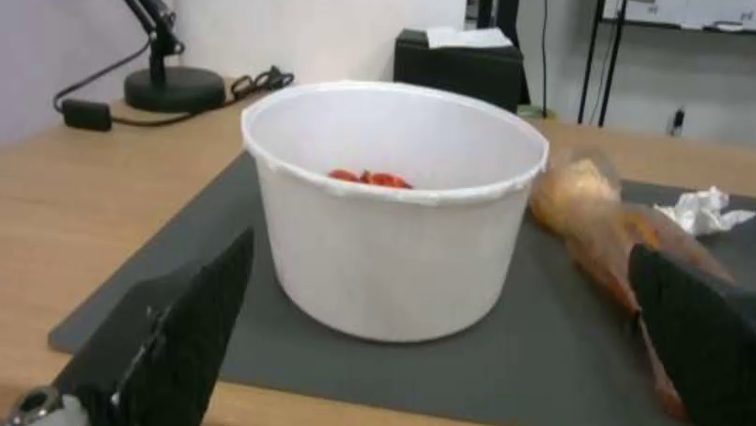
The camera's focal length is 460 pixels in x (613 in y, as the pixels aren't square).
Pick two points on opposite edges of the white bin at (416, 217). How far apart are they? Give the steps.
True size ≈ 16.7 cm
Edges: (260, 184), (515, 238)
Apparent size = √((515 - 260)² + (238 - 184)²) = 261 px
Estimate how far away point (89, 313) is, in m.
0.292
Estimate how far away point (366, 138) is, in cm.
43.7
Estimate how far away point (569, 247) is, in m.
0.418
